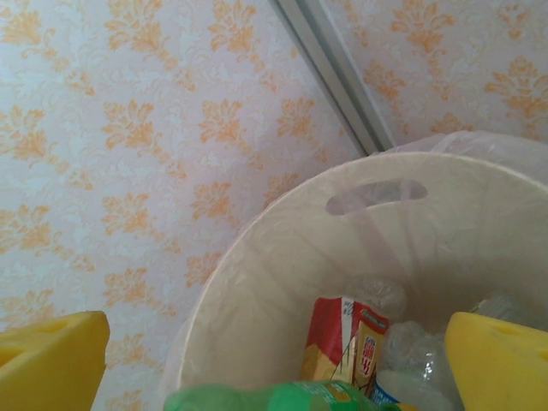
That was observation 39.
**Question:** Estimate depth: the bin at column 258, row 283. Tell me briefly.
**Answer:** The depth is 313 millimeters.

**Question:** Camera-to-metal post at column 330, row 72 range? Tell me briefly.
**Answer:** Close to 380 millimeters.

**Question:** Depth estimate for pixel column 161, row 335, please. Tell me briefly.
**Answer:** Its depth is about 437 millimeters.

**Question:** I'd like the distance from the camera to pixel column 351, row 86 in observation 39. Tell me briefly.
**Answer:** Close to 391 millimeters.

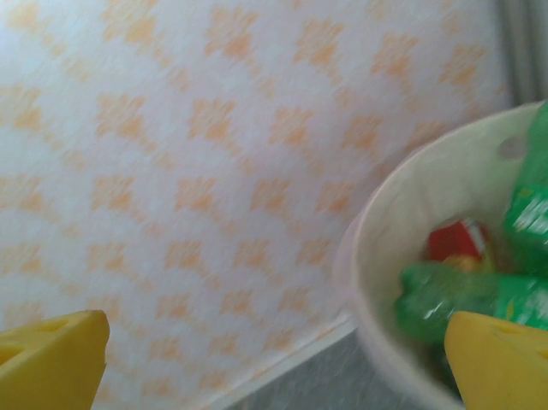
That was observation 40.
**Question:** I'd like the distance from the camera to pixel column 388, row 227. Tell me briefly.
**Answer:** It's about 318 millimeters away.

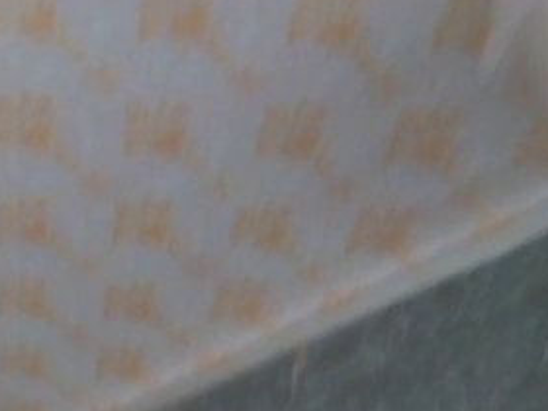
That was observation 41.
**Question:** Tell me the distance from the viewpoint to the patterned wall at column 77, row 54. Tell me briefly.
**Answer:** Its depth is about 487 millimeters.

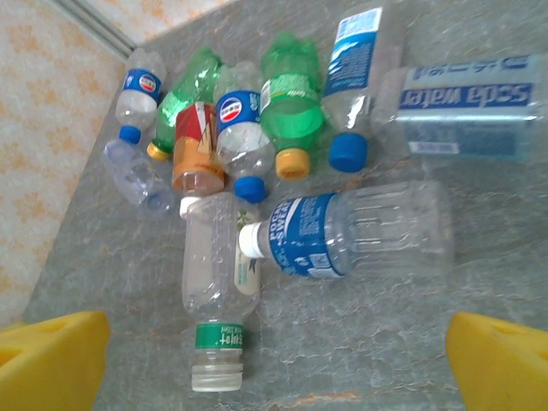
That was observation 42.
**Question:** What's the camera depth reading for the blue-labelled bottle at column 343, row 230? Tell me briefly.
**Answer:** About 220 millimeters.

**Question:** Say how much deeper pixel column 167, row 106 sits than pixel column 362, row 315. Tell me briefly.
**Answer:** Something like 165 millimeters.

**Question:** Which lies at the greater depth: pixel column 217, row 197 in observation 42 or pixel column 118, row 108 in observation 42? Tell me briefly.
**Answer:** The more distant is pixel column 118, row 108 in observation 42.

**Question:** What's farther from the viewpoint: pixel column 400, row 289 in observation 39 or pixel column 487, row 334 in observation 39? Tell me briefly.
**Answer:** I'd go with pixel column 400, row 289 in observation 39.

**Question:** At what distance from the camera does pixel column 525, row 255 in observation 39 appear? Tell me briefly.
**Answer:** 228 millimeters.

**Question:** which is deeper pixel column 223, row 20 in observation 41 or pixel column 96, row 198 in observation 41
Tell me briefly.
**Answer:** It would be pixel column 96, row 198 in observation 41.

